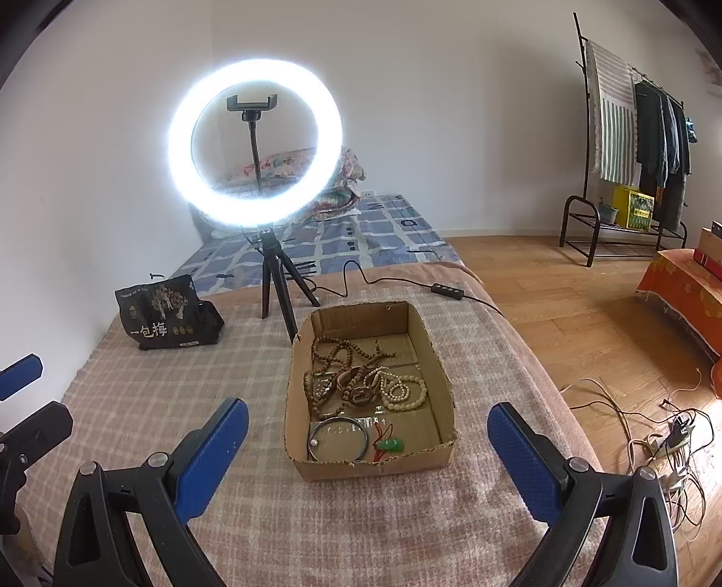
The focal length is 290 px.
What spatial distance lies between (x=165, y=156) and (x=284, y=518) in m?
1.267

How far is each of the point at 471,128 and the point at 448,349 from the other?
160.3 centimetres

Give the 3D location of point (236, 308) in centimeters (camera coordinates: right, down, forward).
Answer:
(-28.3, 3.1, 61.3)

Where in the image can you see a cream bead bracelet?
(403,389)

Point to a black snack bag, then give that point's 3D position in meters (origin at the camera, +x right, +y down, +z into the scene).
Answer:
(163, 318), at (-0.397, 0.042, 0.481)

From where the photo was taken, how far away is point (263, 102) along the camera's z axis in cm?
31.7

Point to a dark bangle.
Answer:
(337, 439)

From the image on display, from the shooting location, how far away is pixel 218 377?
42.3 centimetres

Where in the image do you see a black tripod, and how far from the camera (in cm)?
[279,290], 47.6 cm

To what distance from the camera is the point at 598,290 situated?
111.4 centimetres

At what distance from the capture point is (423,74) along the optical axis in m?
1.299

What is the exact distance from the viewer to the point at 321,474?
240 millimetres

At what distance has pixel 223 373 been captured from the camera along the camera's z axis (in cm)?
43.1

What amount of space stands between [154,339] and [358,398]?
457 millimetres

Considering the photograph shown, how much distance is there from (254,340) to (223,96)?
0.418 metres

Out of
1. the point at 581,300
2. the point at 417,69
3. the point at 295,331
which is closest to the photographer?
the point at 295,331

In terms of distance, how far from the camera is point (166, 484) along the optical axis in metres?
0.049

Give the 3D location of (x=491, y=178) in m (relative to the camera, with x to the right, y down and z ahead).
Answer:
(0.828, -0.753, 1.619)

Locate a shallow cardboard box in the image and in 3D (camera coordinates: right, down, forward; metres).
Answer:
(436,366), at (0.090, 0.087, 0.331)

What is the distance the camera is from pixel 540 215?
5.661 ft

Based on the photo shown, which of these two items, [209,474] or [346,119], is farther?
[346,119]

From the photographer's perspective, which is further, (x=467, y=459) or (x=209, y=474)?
(x=467, y=459)
